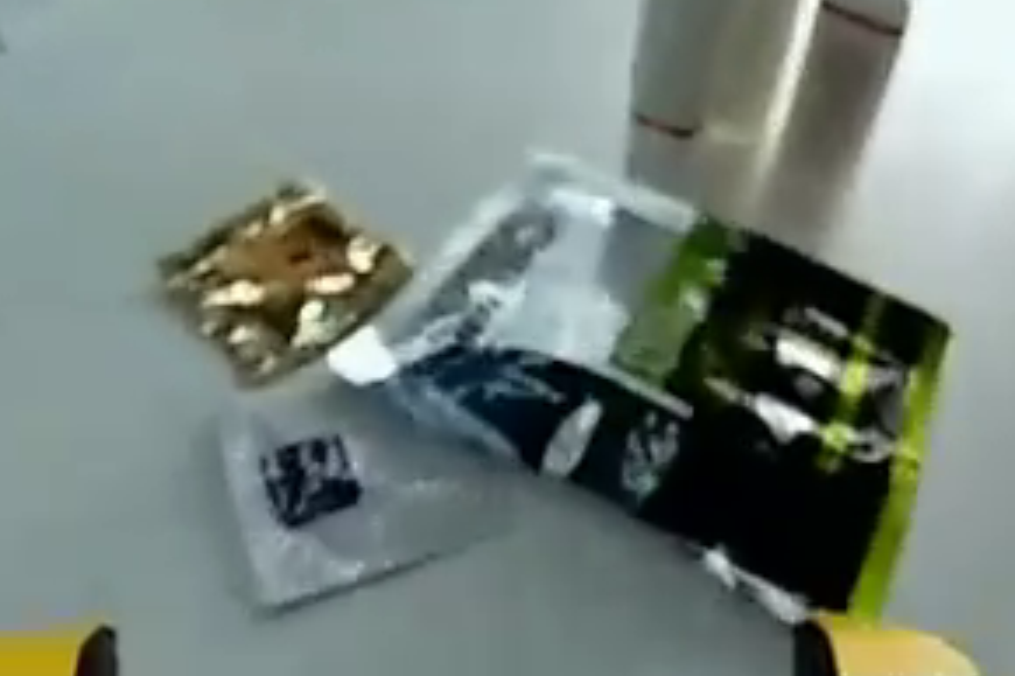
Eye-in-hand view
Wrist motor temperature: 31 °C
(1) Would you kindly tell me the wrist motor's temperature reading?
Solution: The wrist motor temperature reads 31 °C.
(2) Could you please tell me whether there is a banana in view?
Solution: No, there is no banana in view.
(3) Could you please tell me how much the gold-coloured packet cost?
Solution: Sorry, I can't tell its price.
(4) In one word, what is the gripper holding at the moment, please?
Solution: Nothing.
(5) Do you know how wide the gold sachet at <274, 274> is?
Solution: roughly 6 cm
